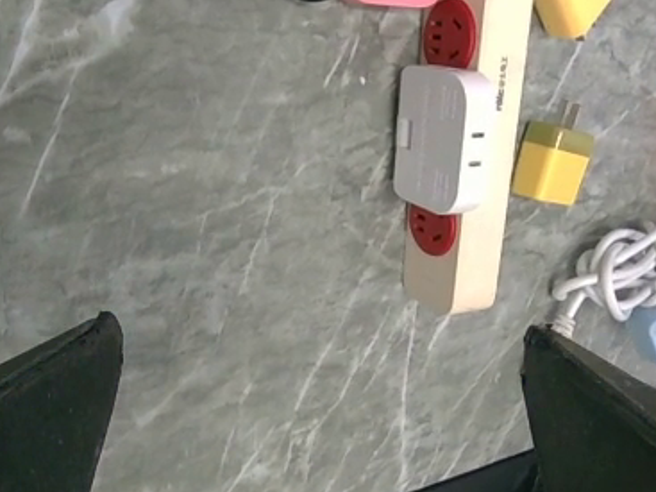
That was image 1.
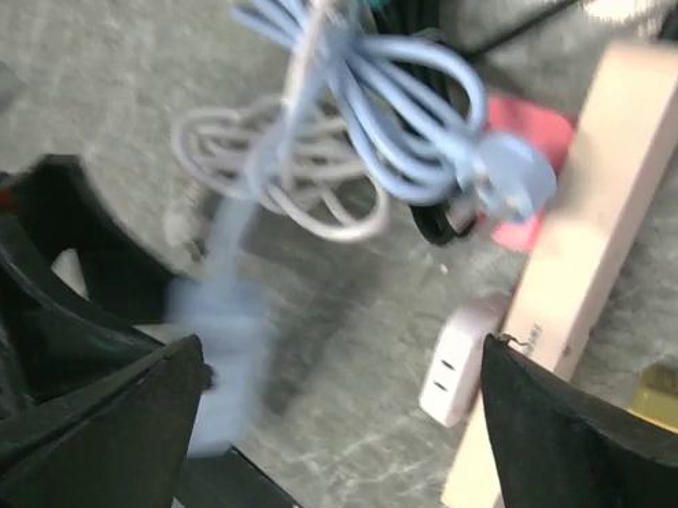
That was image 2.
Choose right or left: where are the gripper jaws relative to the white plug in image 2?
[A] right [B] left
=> [B] left
